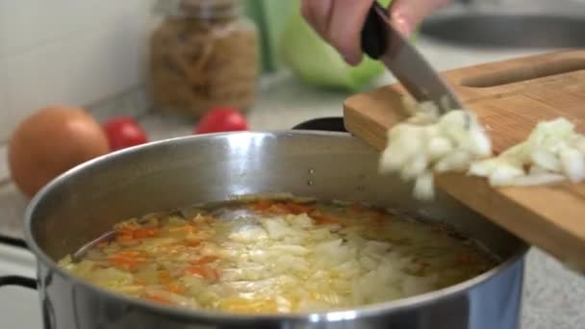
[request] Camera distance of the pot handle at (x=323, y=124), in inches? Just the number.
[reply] 33.0
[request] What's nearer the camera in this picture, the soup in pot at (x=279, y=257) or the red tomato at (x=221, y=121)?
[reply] soup in pot
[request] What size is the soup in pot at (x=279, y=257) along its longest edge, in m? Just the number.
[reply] 0.249
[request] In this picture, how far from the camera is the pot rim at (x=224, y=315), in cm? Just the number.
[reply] 59.2
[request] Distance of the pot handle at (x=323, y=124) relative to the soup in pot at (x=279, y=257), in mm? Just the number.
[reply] 114
